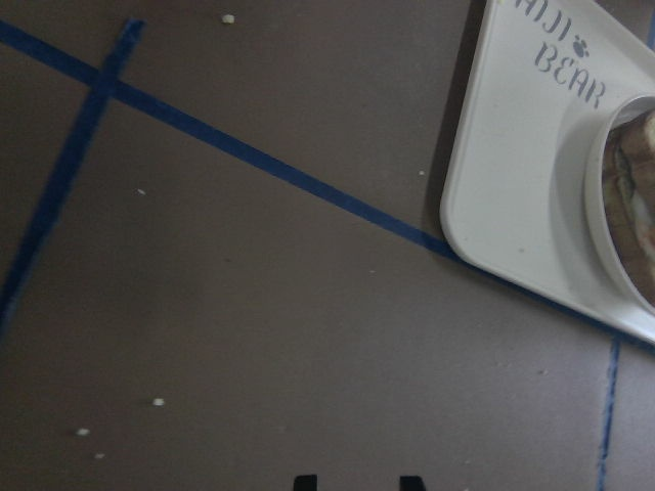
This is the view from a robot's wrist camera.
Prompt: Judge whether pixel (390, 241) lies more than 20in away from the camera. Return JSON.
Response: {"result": false}

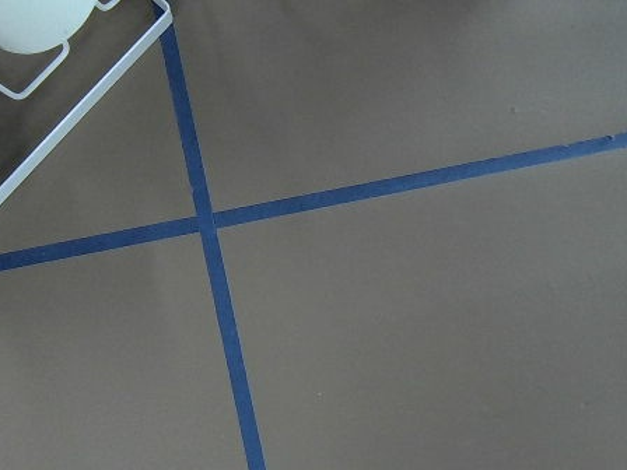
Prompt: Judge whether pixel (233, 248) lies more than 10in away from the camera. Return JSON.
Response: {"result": true}

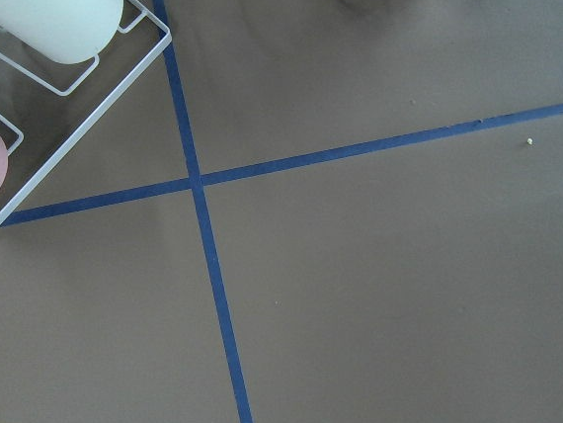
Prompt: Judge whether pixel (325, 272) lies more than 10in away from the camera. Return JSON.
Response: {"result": true}

